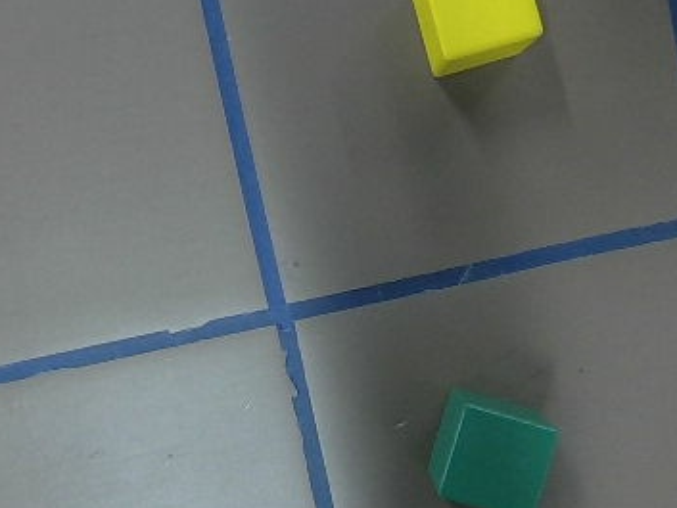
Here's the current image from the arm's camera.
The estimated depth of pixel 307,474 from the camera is 19.4 inches.
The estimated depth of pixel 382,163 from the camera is 19.3 inches.
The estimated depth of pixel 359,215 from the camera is 19.3 inches.
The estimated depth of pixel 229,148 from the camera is 19.2 inches.
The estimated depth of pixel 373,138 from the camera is 19.2 inches.
